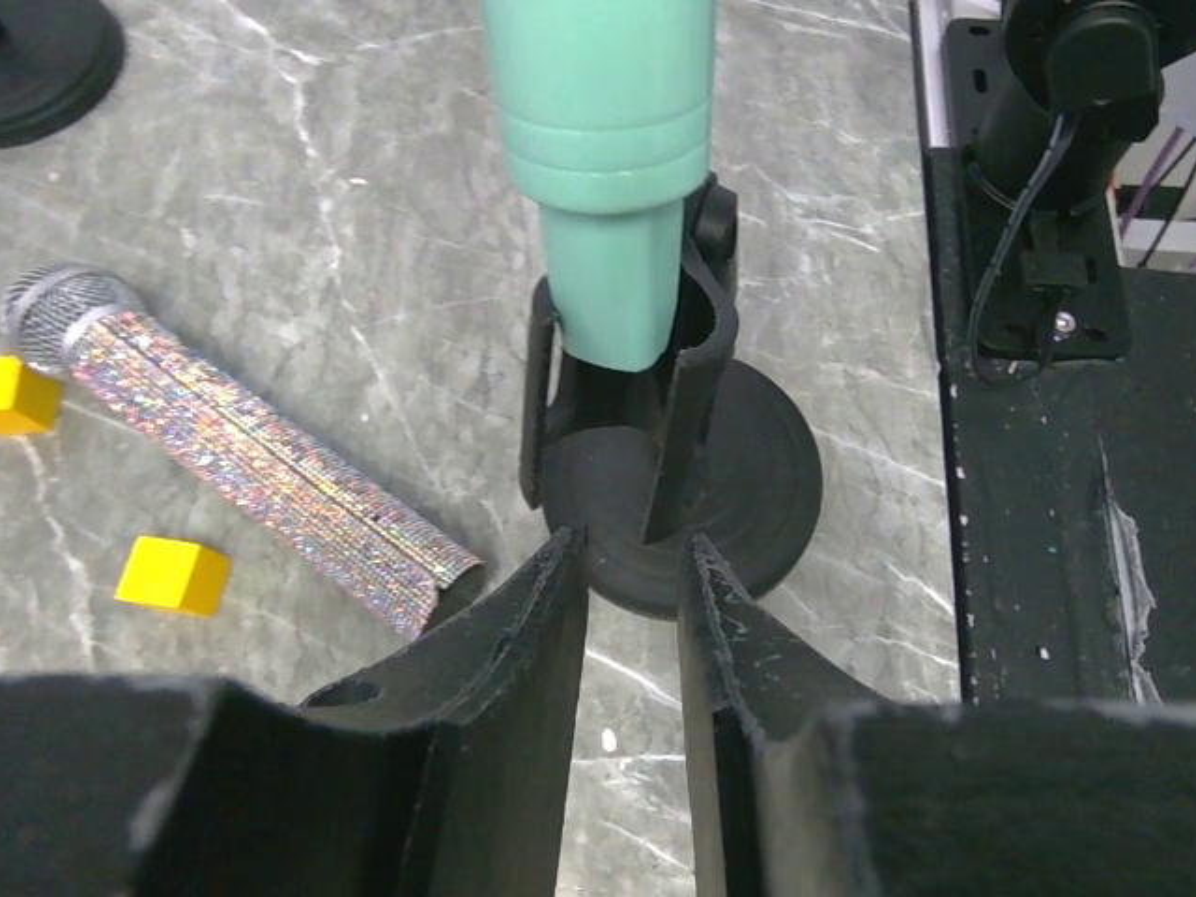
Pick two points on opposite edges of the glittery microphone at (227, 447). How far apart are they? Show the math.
Physical size ≈ 3.6 cm
Endpoints: (205, 479), (261, 401)
Size in pixels = √((261 − 205)² + (479 − 401)²) = 96 px
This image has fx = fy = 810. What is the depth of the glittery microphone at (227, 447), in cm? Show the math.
Depth = focal length × physical size / size in pixels = 810 × 3.6 / 96 = 30.4 cm
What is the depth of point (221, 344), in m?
0.364
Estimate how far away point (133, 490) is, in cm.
33.8
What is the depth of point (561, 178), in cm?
11.5
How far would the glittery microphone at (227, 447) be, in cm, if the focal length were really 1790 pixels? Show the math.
Depth = focal length × physical size / size in pixels = 1790 × 3.6 / 96 = 67.1 cm
